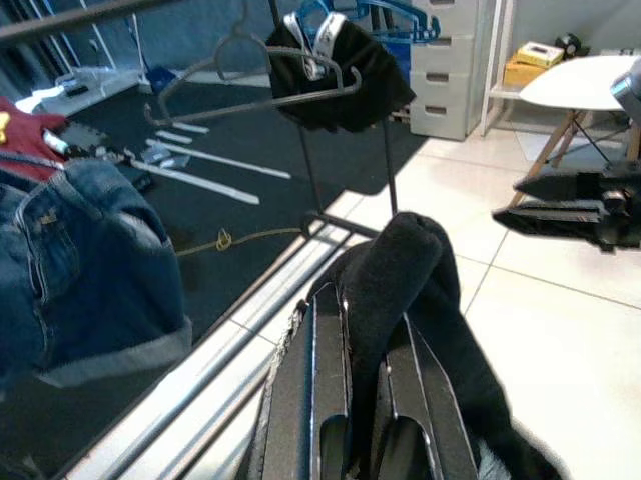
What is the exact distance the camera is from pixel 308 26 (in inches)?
29.62

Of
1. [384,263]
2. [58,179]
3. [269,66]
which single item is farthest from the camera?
[269,66]

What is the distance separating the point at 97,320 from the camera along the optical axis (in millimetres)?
388

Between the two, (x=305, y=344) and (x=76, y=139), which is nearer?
(x=305, y=344)

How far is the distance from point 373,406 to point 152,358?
0.40 meters

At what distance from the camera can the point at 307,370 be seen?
0.231 ft

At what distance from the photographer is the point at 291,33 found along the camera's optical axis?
2.410ft

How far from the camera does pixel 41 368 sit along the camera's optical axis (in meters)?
0.38

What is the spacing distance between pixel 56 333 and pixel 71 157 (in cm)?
99.1

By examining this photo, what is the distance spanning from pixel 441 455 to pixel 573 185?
27.0cm

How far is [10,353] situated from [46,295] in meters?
0.06

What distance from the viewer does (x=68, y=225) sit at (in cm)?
35.0

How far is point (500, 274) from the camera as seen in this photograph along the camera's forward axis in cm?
119.0

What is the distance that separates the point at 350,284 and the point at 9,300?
36.5 centimetres

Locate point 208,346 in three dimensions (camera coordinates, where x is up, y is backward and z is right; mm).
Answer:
(-304, -1112, -315)

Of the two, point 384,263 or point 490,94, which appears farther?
point 490,94

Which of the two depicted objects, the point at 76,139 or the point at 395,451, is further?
the point at 76,139

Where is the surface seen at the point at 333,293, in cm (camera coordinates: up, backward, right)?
(-1.3, -9.3, 0.2)

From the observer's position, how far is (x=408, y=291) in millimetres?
79

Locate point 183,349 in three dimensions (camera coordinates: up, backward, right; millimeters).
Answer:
(-123, -438, -151)

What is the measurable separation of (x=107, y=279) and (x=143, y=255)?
4.3 centimetres

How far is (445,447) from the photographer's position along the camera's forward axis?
0.06 metres

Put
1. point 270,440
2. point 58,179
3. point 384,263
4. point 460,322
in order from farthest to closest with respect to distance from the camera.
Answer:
point 58,179, point 460,322, point 384,263, point 270,440
